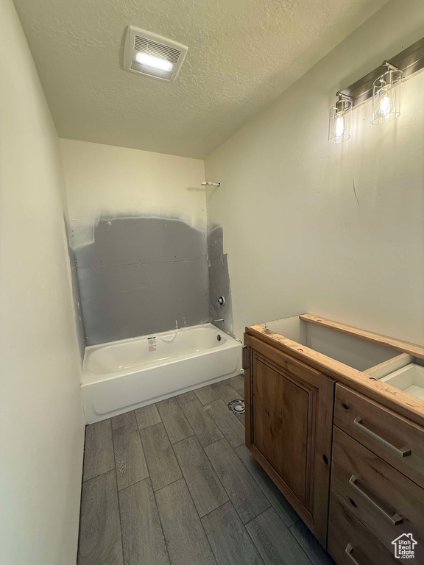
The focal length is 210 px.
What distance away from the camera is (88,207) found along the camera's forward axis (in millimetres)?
2316

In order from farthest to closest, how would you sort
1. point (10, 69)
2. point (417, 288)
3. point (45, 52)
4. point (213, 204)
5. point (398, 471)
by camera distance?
point (213, 204) > point (45, 52) > point (417, 288) > point (10, 69) > point (398, 471)

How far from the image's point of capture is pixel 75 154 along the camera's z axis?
2.22 m

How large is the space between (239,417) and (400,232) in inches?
66.6

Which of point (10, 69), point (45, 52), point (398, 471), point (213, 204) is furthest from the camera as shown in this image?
point (213, 204)

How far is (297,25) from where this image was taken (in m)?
1.10

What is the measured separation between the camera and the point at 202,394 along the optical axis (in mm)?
2072

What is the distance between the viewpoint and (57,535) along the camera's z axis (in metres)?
0.77

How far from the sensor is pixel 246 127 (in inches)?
78.5

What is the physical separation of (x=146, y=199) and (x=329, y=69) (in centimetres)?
199

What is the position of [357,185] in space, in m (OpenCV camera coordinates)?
(0.82, -0.54, 1.20)

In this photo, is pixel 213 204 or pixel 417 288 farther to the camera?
pixel 213 204

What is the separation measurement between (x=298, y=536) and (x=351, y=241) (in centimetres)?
154

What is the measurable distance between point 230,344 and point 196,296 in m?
0.90

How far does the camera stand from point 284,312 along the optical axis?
5.88 feet

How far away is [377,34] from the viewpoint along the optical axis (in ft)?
3.44

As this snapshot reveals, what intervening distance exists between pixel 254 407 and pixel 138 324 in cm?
182

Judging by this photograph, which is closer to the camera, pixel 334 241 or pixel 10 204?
pixel 10 204

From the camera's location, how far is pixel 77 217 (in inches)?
89.7

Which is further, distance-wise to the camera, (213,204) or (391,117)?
(213,204)

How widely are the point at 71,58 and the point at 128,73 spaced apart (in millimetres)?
313

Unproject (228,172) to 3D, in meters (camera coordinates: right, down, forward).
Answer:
(0.18, -1.20, 2.33)

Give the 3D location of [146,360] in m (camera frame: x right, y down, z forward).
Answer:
(-0.80, 0.96, 2.60)
